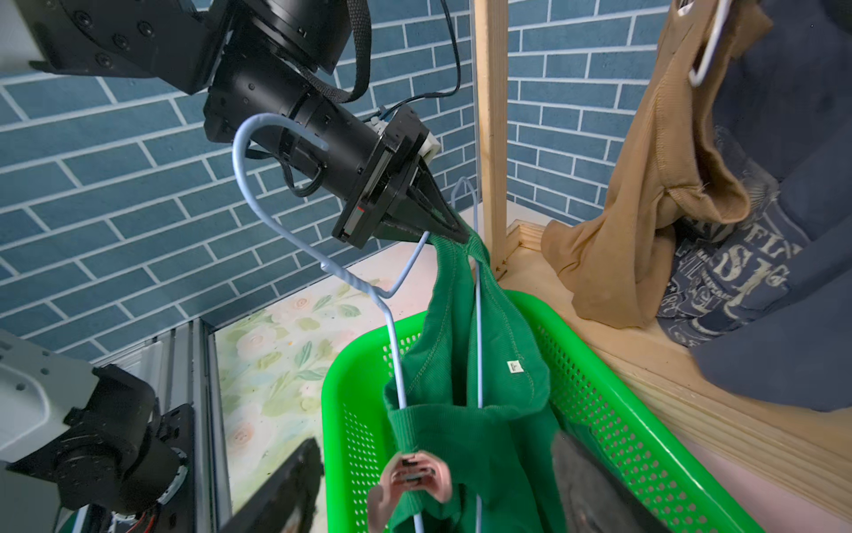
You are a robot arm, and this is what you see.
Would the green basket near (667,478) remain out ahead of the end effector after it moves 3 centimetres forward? yes
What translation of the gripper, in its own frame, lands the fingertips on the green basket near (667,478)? The gripper should go 177 millimetres to the right, 139 millimetres down and 77 millimetres forward.
